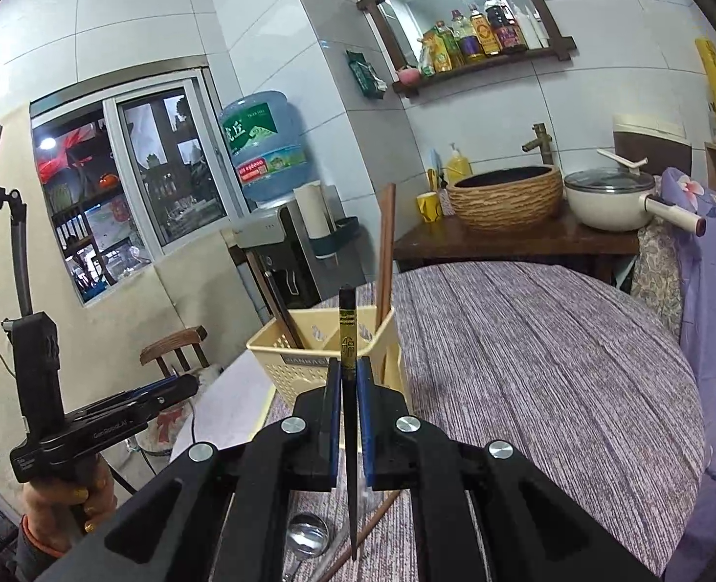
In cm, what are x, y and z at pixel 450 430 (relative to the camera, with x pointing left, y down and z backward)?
(-10.3, 15.4, -29.8)

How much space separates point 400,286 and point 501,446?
0.616 meters

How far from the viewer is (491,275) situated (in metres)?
0.586

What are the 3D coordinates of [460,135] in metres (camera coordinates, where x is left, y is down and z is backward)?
(-0.419, -0.621, -1.045)

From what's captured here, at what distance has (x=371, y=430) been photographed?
0.260 feet

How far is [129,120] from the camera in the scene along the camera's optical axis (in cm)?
75.8

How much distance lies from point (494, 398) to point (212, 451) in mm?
329

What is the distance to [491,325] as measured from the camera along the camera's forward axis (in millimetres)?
441

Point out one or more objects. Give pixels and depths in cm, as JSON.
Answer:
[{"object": "round table", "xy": [542, 365], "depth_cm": 32.6}, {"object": "brown chopstick", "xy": [371, 519], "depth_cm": 22.3}, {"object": "basket", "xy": [298, 369], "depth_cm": 26.8}]

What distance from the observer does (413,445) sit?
0.236 feet

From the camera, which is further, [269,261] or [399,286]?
[269,261]

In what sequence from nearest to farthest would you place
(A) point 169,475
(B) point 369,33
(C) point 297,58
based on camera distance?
(A) point 169,475 < (C) point 297,58 < (B) point 369,33

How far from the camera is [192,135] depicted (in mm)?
987

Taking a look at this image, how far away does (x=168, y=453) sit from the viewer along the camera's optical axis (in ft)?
1.775

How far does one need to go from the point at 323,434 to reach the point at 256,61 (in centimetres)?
137.0

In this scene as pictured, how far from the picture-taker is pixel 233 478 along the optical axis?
0.207ft

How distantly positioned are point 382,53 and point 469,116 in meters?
0.480

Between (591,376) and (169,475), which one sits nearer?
(169,475)
